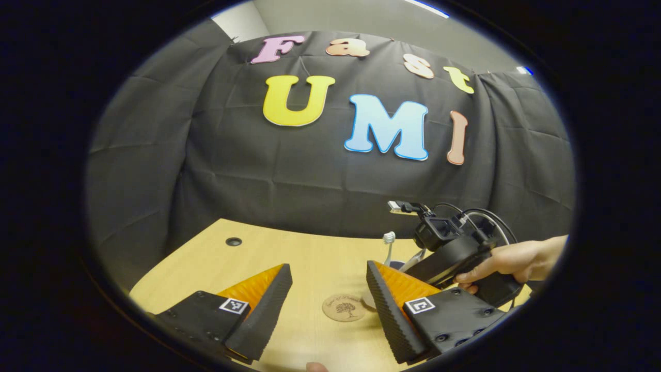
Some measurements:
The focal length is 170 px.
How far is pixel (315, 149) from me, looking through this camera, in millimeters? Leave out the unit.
756
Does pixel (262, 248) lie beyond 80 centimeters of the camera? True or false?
False
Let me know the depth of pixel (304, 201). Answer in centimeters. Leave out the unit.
79.3
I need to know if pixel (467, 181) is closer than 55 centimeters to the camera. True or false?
False
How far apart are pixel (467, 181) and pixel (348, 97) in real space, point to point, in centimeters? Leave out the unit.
91.2
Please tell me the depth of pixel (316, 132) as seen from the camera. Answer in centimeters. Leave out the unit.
74.3
